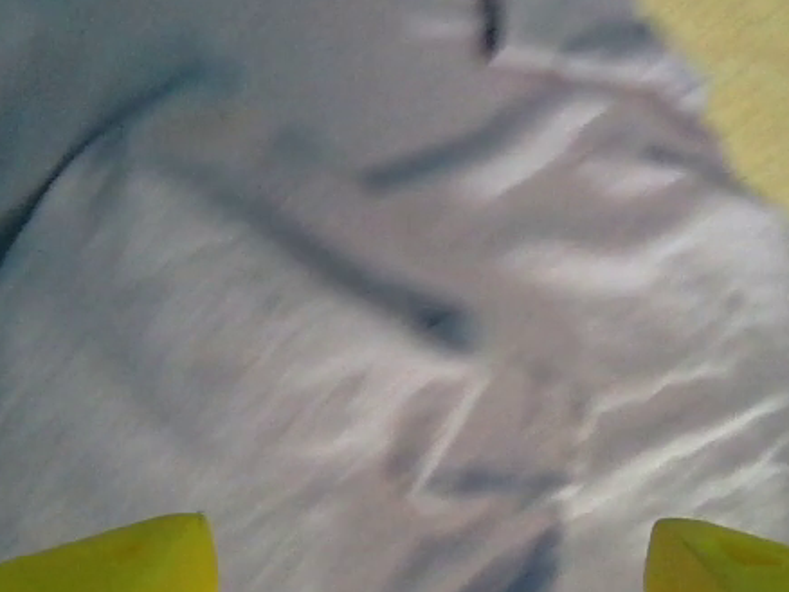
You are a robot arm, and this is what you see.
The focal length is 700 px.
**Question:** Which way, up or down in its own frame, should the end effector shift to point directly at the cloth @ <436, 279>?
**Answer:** Down

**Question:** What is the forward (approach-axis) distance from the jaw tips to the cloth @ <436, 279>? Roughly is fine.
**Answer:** About 13 centimetres

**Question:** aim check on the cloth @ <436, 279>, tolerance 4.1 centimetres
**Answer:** Yep

